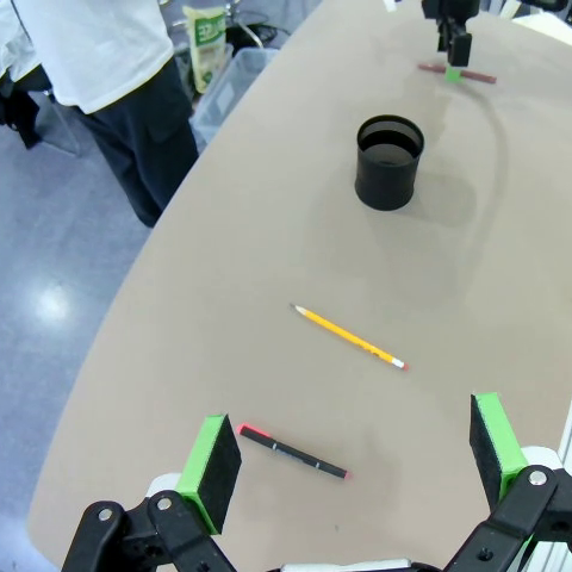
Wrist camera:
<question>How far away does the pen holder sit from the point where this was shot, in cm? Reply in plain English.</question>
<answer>Close to 54.6 cm.</answer>
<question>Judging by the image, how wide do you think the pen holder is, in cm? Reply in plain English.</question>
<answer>Best guess: 7.2 cm.</answer>
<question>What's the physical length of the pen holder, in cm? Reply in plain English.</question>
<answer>12.5 cm or so.</answer>
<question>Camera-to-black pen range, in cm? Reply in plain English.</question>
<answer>It's roughly 46.4 cm from the lens.</answer>
